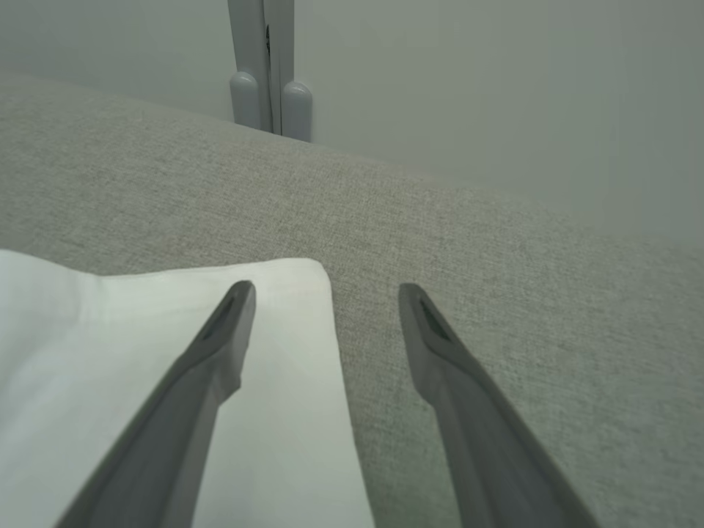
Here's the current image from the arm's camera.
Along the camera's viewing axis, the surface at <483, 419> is 3 in out.
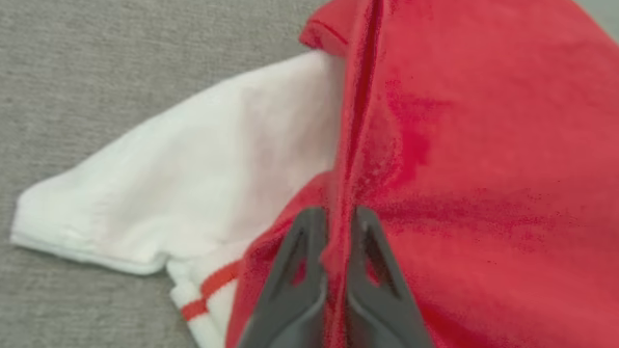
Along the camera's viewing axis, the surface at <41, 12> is 6 in out.
